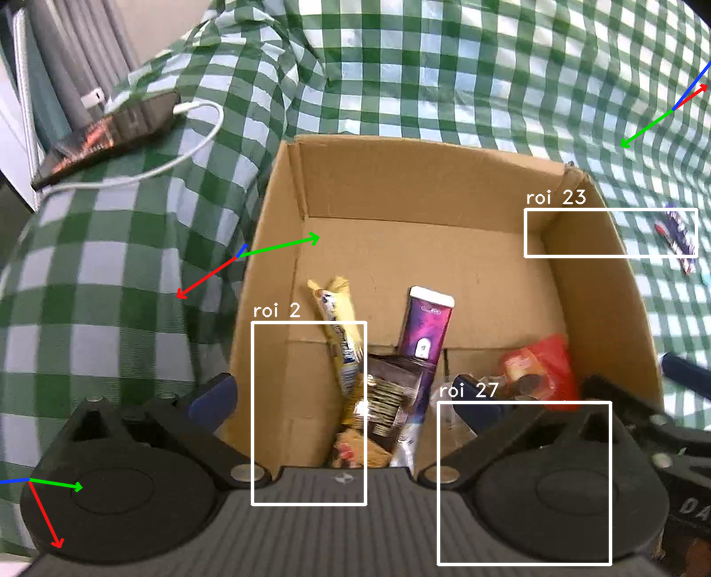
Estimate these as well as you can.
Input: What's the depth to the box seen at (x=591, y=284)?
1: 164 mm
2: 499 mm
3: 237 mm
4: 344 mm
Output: 3
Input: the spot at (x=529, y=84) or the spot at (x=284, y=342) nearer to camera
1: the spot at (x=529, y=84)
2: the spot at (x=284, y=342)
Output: 2
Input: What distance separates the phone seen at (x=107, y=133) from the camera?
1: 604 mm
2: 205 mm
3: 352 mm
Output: 2
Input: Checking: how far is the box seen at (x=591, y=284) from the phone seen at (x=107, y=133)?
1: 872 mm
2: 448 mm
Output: 2
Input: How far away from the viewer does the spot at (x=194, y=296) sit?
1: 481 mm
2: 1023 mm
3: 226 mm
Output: 3
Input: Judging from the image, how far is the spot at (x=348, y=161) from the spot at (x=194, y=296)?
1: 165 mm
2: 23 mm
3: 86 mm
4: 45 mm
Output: 1
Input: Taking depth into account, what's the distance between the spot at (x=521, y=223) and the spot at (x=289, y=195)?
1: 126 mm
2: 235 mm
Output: 2
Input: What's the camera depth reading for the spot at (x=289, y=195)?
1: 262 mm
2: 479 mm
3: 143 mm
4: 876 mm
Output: 1
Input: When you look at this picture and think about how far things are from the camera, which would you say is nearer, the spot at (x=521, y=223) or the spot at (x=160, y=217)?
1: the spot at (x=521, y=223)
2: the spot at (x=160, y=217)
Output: 2
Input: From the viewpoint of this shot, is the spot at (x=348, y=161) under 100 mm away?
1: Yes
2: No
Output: 2
